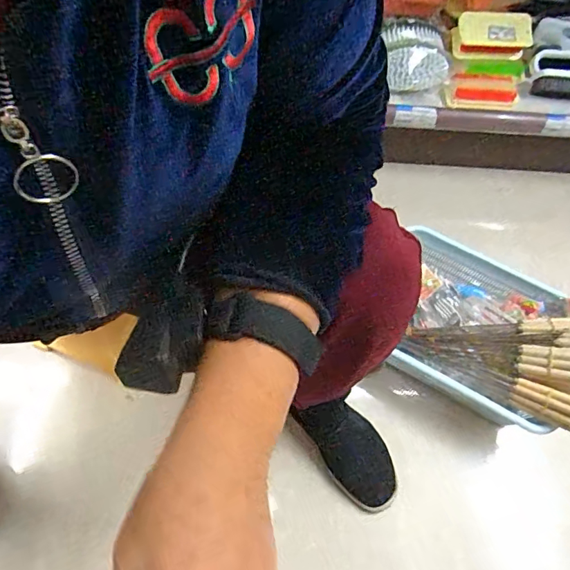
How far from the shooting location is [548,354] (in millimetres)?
642

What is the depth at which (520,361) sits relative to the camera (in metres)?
0.671

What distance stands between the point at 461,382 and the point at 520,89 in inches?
24.11

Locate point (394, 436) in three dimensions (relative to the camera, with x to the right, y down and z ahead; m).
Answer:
(0.181, 0.251, 0.743)

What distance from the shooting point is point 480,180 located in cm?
118.3

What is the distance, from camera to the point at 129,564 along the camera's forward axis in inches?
7.97

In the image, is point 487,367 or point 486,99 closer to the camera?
point 487,367

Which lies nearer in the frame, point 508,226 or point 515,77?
point 515,77

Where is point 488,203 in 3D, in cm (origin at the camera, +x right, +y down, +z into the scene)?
(52.3, -21.1, 116.2)

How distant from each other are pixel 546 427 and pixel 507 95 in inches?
25.55

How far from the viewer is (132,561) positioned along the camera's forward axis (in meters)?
0.203

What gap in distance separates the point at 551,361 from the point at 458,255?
26.8 centimetres

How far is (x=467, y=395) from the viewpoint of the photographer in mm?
669

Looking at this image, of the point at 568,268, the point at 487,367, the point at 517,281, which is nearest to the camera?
the point at 487,367

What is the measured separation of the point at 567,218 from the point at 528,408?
0.581 m

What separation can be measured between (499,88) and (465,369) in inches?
23.61

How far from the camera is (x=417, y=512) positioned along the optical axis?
689 millimetres

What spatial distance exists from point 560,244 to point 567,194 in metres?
0.117

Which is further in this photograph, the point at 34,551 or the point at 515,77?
the point at 515,77

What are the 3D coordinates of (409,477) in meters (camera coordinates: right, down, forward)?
(0.196, 0.305, 0.712)

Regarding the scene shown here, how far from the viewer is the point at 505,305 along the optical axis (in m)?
0.782

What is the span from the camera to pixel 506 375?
66.7 centimetres

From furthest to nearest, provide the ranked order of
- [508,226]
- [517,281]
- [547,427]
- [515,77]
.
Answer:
[508,226]
[515,77]
[517,281]
[547,427]
